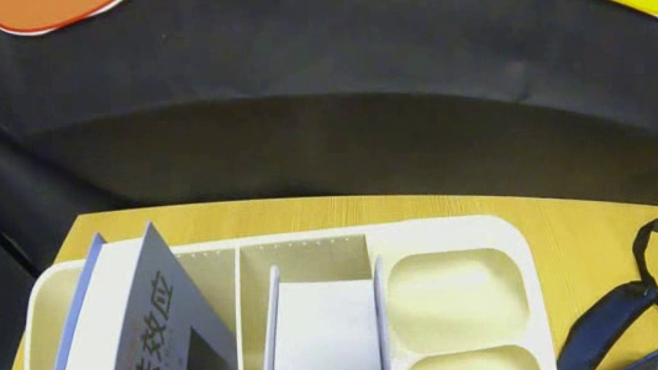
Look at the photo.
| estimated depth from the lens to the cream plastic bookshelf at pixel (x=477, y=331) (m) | 0.193 |
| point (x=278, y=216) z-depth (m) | 0.490 |
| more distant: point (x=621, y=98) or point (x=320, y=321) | point (x=621, y=98) |
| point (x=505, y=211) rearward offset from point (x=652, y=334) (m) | 0.162 |
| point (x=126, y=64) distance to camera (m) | 0.374 |
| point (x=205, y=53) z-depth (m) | 0.372 |
